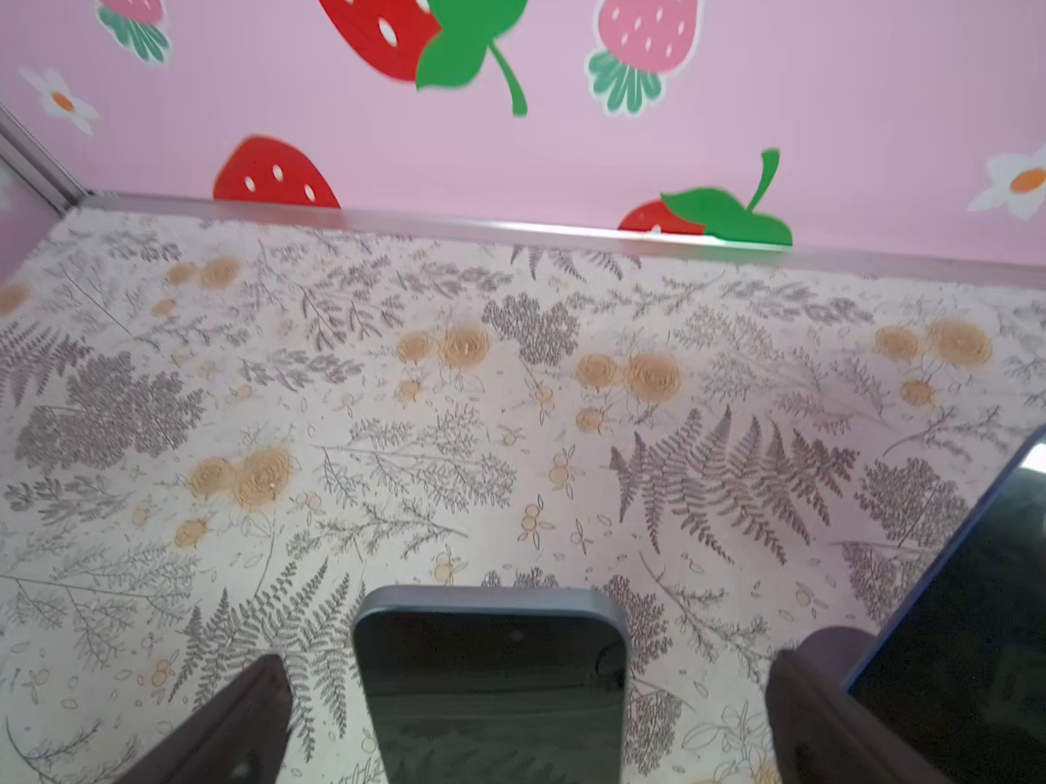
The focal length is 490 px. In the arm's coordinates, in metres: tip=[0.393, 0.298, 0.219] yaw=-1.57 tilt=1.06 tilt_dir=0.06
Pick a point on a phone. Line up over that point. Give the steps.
Phone: at (495, 671)
Spot straight below the gripper: (540, 700)
Gap right in the image ~ -0.011 m
Gap up in the image ~ 0.006 m
Image right, in the arm's axes = (cos(yaw), sin(yaw)) = (cos(-1.57), sin(-1.57)) = (0.001, -1.000)
Image up, in the arm's axes = (-sin(yaw), cos(yaw)) = (1.000, 0.001)
Move = gap right * image right + gap up * image up = -0.011 * (0.001, -1.000) + 0.006 * (1.000, 0.001) = (0.006, 0.011) m
Goal = tip + move = (0.393, 0.298) + (0.006, 0.011) = (0.399, 0.309) m
Distance to move = sqrt(0.006**2 + 0.011**2) = 0.013 m
Lined up already (within 0.02 m)? 0.013 < 0.02, so yes
